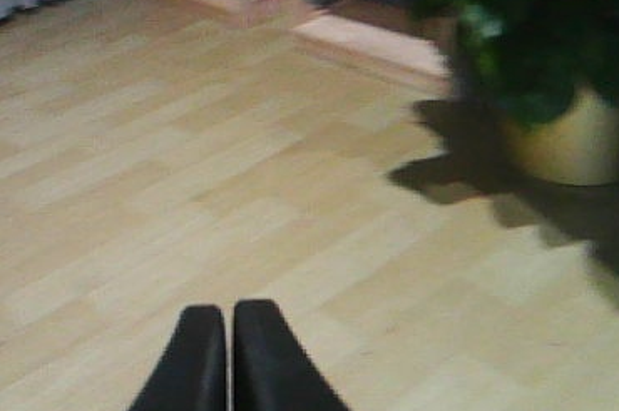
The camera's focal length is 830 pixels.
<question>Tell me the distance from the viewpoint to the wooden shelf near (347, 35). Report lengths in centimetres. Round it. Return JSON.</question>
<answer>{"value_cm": 251}</answer>
